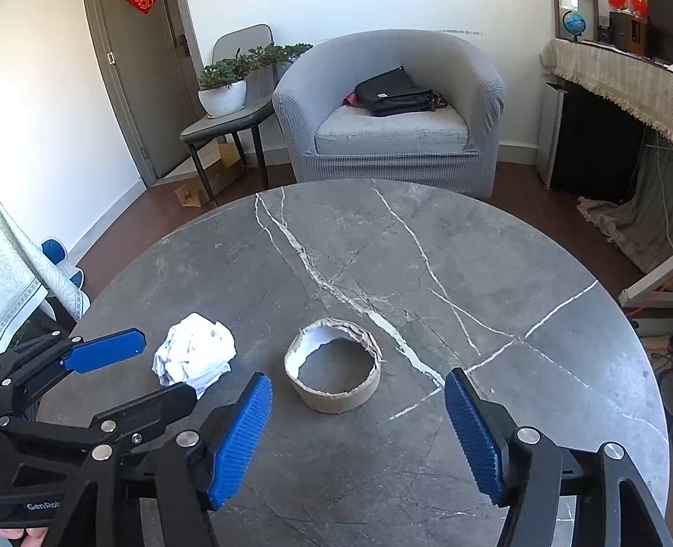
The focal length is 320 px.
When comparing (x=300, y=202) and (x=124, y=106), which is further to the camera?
(x=124, y=106)

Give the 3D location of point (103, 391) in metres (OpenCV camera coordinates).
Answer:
(-0.183, 0.087, 0.183)

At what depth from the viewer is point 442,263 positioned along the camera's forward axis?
0.217 metres

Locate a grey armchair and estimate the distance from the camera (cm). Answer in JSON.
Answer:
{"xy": [394, 113], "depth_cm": 97.9}

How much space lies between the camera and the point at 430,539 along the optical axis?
0.317ft

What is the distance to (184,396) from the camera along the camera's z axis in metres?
0.127

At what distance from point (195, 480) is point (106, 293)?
0.303 meters

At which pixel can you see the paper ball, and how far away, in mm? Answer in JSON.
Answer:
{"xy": [194, 356], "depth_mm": 153}

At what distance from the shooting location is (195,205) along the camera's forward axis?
5.157 ft

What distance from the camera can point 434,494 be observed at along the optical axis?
112 mm

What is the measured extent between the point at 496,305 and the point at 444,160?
0.831 m

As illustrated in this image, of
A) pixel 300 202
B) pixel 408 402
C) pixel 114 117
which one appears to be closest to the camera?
pixel 408 402

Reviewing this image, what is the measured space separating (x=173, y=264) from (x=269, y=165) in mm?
1603

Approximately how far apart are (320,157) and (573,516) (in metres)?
1.029

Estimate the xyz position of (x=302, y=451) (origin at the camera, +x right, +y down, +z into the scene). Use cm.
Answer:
(-1.8, 8.8, 14.0)

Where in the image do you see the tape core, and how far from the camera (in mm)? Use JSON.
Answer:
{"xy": [333, 374], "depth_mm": 170}

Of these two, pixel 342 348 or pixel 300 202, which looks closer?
pixel 342 348

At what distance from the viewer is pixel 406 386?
0.514 feet

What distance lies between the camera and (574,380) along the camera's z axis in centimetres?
13.3

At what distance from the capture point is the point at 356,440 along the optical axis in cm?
14.0
